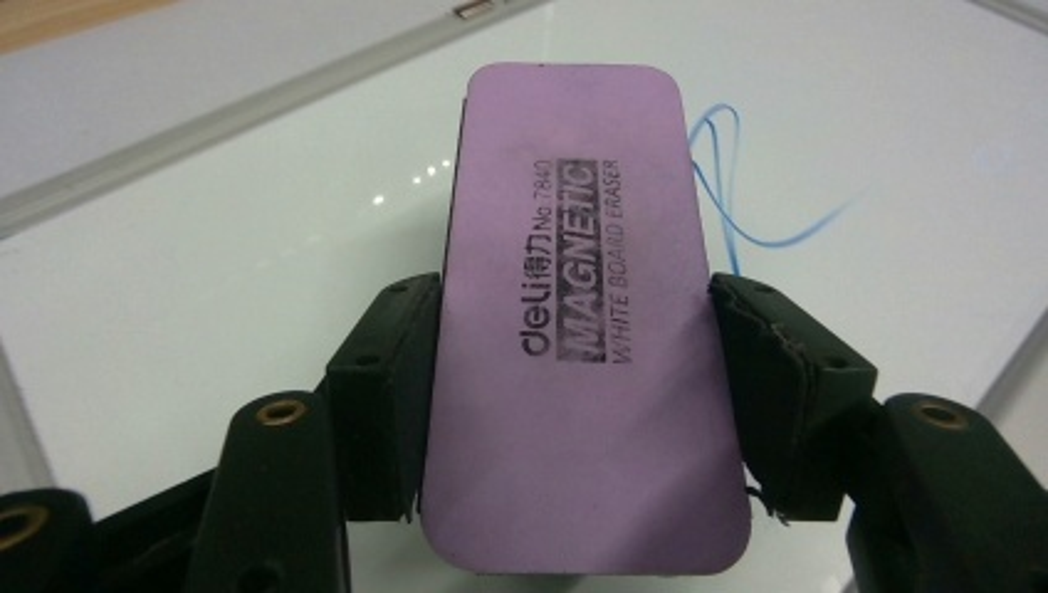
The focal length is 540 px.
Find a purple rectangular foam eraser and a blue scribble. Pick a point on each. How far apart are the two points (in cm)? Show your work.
Purple rectangular foam eraser: pixel (584, 483), depth ≈ 7.9 cm
Blue scribble: pixel (722, 112), depth ≈ 22.0 cm
Gap across the image ≈ 12.7 cm
Depth gap = 22.0 − 7.9 = 14.1 cm
Total distance = √(gap across the image² + depth gap²) = √(12.7² + 14.1²) = 19.0 cm
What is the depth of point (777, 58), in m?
0.24
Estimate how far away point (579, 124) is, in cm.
10.9
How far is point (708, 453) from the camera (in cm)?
8.1
